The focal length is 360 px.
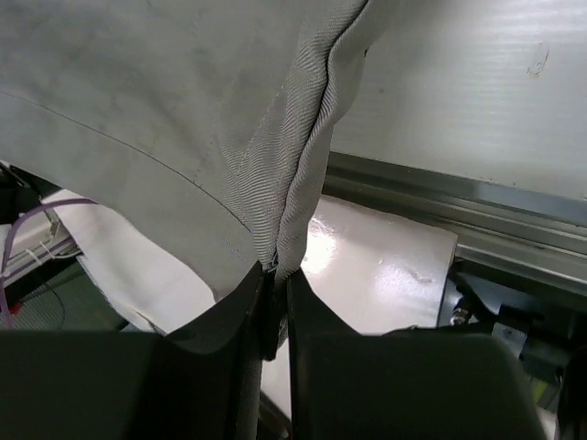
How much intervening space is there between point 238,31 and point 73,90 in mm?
140

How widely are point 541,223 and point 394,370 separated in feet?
0.60

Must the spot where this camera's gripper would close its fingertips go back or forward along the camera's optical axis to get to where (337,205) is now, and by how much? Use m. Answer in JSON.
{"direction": "forward", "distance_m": 0.096}

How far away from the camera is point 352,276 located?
11.01 inches

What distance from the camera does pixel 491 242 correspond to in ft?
0.66

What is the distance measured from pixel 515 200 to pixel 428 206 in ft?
0.15

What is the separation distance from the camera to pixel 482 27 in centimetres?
14.3

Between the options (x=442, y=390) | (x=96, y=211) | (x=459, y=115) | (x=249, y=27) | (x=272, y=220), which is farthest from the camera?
(x=96, y=211)

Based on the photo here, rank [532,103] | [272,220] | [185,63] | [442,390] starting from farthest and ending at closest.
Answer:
[185,63]
[532,103]
[272,220]
[442,390]

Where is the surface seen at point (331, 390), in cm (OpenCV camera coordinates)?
(0.3, 1.4, 3.1)

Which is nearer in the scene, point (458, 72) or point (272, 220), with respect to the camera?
point (272, 220)

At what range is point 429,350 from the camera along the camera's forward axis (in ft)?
0.11

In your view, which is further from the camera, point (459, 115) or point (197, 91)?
point (197, 91)

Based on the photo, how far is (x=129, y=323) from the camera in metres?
1.00

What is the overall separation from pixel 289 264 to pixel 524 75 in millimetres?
122

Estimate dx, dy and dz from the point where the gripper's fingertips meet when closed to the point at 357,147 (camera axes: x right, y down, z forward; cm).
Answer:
(4.4, -6.3, 6.5)

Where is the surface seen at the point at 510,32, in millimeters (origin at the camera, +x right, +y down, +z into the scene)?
(85, -76, 139)

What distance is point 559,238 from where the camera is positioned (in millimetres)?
175

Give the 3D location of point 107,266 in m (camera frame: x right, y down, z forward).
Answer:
(-0.388, 0.085, 0.744)

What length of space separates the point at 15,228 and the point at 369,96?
1.558ft

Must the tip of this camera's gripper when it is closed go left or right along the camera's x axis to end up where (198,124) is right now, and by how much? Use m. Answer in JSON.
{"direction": "left", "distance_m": 0.053}

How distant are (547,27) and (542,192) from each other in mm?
71

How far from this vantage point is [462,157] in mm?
180

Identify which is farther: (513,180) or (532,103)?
(513,180)

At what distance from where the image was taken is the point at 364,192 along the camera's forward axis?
230mm

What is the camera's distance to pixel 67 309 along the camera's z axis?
86.4cm

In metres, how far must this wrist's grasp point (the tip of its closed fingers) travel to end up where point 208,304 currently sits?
0.39
